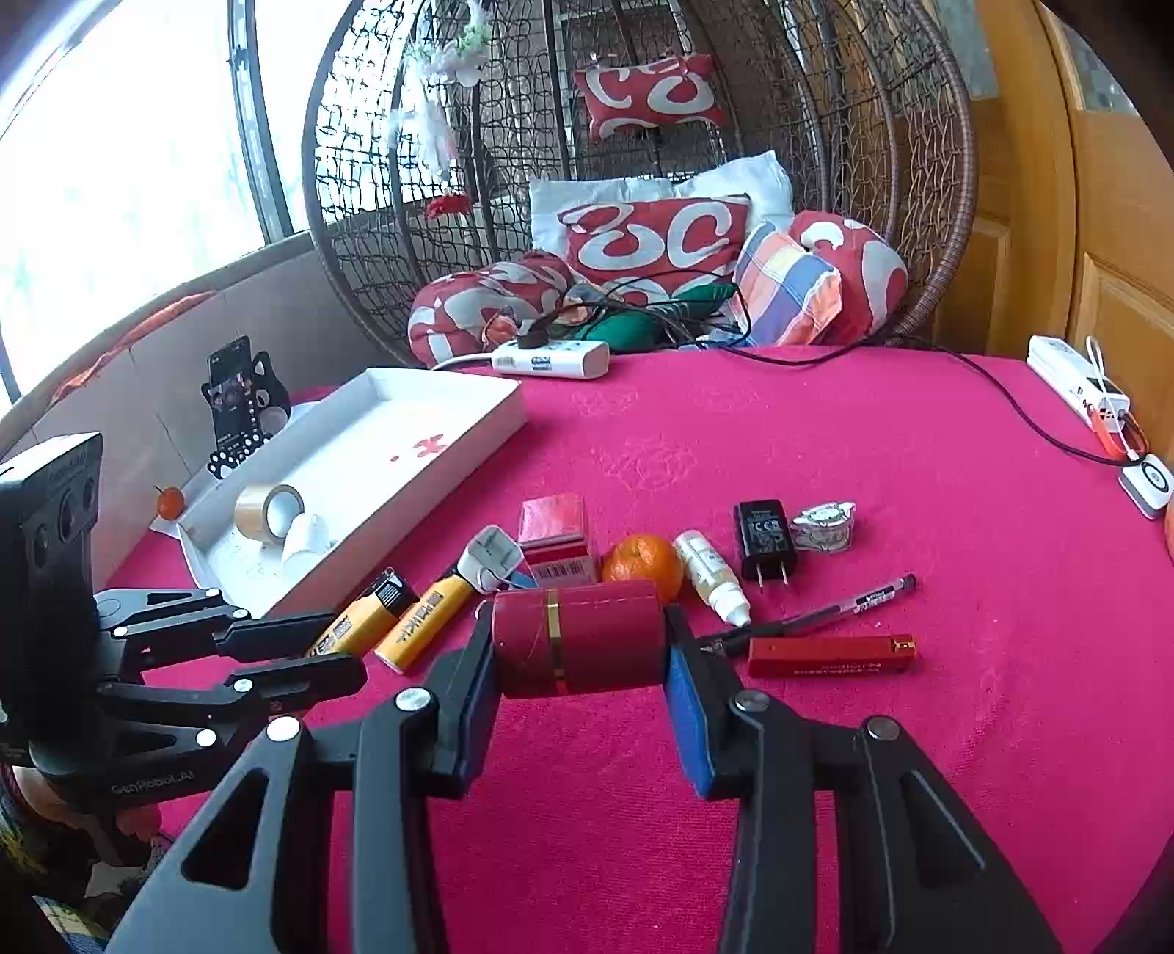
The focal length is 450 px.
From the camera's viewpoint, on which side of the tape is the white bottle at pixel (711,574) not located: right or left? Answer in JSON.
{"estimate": "left"}
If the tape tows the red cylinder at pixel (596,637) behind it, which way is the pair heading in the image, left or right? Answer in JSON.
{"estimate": "left"}
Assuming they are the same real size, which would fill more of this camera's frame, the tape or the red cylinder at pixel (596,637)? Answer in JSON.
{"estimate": "the red cylinder"}
